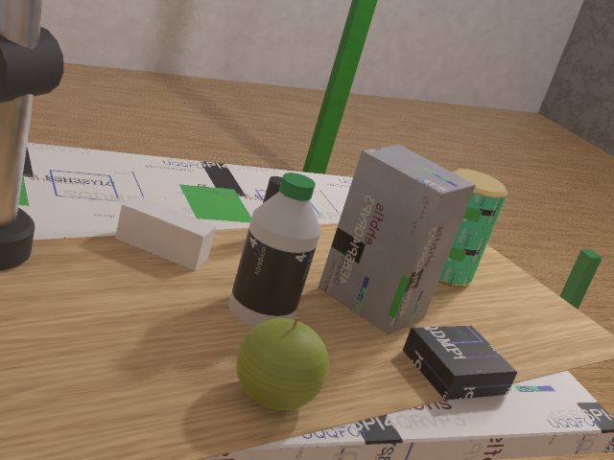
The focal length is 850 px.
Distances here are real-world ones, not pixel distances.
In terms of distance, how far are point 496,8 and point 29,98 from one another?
3.758 m

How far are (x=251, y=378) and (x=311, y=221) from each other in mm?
166

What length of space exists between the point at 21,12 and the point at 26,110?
0.272 ft

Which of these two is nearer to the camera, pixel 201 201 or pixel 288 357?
pixel 288 357

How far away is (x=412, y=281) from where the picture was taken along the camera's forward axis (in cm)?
81.1

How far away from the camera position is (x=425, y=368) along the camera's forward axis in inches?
30.73

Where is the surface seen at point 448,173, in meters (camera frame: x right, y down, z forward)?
(0.137, -0.054, 0.822)

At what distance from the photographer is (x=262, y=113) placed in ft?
10.990

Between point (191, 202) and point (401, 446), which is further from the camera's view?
point (191, 202)

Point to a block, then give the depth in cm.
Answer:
(165, 232), 83.5 cm

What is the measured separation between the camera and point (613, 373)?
2214 millimetres

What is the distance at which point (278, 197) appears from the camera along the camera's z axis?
2.467ft

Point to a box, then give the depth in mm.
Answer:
(394, 236), 807 mm

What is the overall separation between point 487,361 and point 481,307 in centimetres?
16.5

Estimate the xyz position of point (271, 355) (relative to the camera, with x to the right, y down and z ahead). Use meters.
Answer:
(-0.027, 0.095, 0.644)

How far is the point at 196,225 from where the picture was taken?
0.841m

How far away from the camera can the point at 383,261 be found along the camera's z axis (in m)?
0.820

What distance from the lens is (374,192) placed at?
0.813 metres
